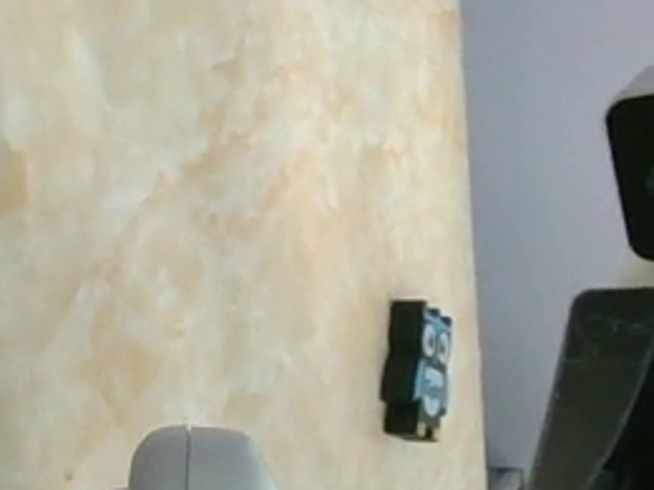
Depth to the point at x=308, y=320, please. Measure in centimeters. 48.1 centimeters
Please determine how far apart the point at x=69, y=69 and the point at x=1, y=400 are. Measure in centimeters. 10.4 centimeters
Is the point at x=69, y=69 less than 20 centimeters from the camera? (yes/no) no
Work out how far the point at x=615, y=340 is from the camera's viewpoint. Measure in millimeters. 227 millimeters
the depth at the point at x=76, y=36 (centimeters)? 33.7 centimeters
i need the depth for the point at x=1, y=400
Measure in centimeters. 29.7 centimeters
